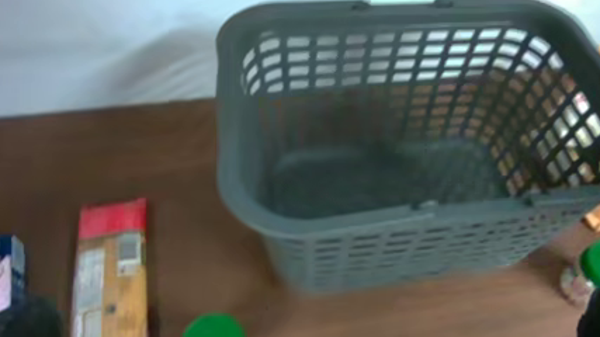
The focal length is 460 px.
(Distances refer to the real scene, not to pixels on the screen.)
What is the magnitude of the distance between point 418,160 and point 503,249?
0.767 ft

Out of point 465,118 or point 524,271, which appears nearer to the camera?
point 524,271

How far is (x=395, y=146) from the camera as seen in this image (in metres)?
0.714

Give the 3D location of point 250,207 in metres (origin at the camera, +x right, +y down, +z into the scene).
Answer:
(-0.038, 0.031, 0.372)

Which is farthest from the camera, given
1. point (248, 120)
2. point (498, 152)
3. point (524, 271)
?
point (498, 152)

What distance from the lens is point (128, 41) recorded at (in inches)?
28.04

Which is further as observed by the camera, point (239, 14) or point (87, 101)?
point (87, 101)

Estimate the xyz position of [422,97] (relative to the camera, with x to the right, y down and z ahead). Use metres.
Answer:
(0.179, -0.104, 0.651)

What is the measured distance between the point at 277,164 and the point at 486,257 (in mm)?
326

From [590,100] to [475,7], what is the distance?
0.177 m

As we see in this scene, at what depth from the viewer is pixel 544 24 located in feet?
1.792

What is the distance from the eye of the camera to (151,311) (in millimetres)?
607

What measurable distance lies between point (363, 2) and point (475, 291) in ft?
1.361

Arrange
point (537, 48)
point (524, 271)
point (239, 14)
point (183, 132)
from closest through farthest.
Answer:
point (239, 14) → point (537, 48) → point (524, 271) → point (183, 132)

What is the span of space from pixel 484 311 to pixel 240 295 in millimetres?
328

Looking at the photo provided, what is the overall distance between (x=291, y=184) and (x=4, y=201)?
0.413m

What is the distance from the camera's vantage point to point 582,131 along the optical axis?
506mm

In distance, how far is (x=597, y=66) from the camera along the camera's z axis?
1.578 ft

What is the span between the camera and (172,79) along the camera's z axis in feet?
2.570

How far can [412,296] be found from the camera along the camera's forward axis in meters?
0.611

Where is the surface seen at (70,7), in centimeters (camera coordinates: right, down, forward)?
(-31.3, -22.2, 65.7)

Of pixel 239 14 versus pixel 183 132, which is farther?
pixel 183 132

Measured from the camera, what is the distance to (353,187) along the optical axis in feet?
2.232
